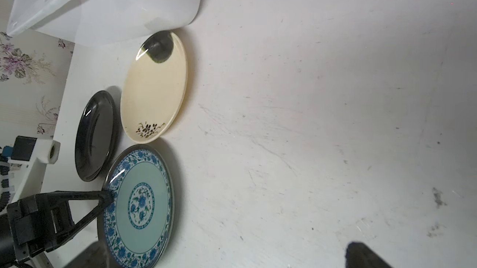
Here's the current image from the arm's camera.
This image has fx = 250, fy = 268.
Input: Suppose a robot must pull the small cream plate at x=157, y=73, not push it, so it ends up further off-centre in the image. Which side of the small cream plate at x=157, y=73 should the gripper hold, left or right?
Output: left
Input: If the robot shifts sideways to the camera's left, does it go away from or toward the blue-patterned plate at x=135, y=220?
Output: toward
